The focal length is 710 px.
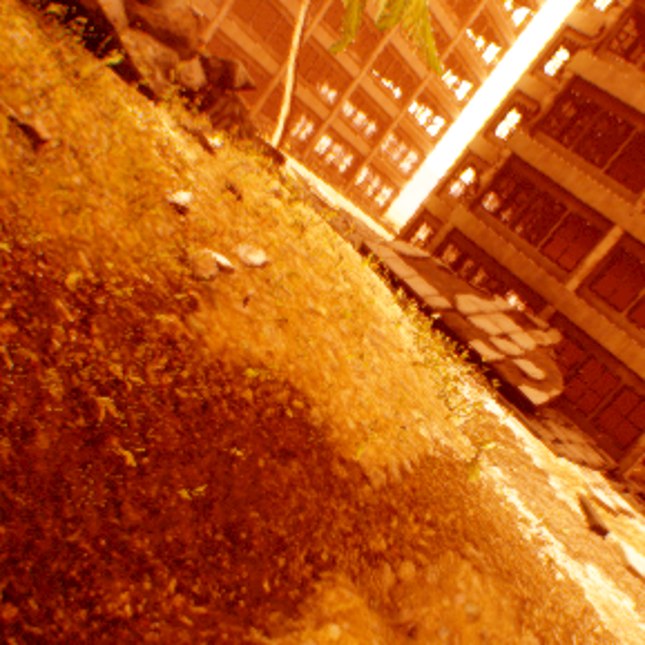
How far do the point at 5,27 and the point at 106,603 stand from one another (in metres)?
5.01

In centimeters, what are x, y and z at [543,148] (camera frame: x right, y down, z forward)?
(724, -545, 2370)

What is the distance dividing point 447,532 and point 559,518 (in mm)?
4399

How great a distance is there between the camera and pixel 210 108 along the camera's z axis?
1534cm

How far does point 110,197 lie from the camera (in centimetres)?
730

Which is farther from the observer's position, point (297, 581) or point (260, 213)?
point (260, 213)

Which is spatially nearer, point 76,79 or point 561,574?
point 76,79

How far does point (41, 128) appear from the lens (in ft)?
21.3

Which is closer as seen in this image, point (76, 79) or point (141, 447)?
point (141, 447)

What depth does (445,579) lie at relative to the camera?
333 inches

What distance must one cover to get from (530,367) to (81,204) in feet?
47.3

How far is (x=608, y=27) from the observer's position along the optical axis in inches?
928

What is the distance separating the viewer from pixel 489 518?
9.64m

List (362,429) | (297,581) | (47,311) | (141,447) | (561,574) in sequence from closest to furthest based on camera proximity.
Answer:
(47,311), (141,447), (297,581), (362,429), (561,574)

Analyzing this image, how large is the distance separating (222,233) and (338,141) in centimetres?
4080

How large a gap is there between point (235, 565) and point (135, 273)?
118 inches

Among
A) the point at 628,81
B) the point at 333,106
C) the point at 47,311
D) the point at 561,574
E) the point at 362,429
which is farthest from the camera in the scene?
the point at 333,106

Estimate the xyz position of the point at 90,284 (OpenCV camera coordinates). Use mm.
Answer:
(-2008, -273, 6560)

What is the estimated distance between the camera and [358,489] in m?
8.40

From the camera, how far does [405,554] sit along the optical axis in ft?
27.3

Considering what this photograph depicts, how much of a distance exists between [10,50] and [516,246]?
19088 millimetres

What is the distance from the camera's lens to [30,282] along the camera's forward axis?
5995mm

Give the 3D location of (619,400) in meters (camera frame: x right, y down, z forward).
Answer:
(14.83, 4.01, 34.29)
